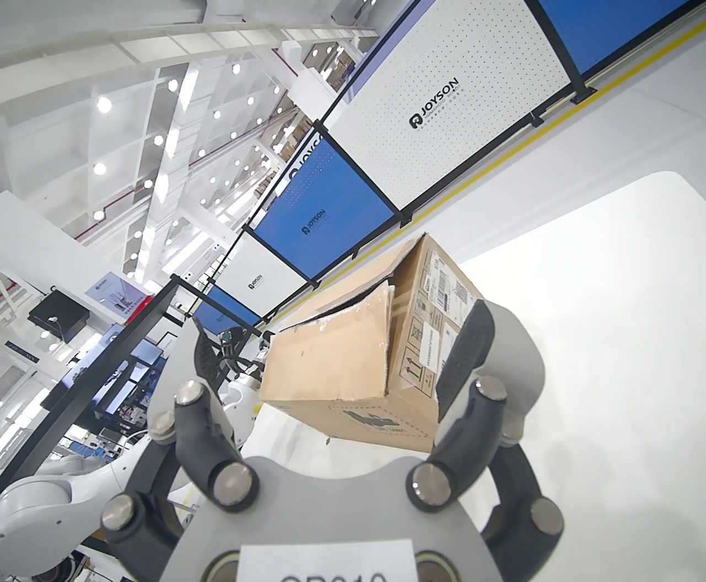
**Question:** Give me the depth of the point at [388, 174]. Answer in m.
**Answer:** 2.351 metres

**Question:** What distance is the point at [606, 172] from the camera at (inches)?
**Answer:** 44.7 inches

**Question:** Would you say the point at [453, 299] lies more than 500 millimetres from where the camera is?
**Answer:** no

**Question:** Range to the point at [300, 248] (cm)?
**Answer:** 311.3 centimetres

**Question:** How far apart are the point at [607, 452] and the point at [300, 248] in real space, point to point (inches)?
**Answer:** 120.3 inches

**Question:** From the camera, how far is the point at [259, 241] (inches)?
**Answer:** 123.7 inches

